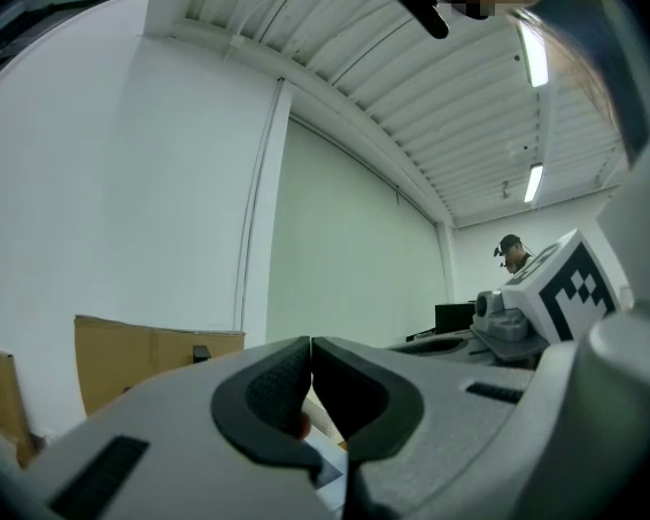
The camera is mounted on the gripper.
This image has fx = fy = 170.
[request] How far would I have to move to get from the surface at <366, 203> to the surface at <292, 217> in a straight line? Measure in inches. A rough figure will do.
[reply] 39 inches
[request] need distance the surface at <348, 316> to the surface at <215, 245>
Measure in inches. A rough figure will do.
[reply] 41 inches
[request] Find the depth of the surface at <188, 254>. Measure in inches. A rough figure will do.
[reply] 21 inches
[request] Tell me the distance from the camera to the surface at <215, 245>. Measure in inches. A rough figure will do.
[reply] 24 inches
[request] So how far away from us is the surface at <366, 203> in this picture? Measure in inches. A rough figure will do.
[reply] 69 inches
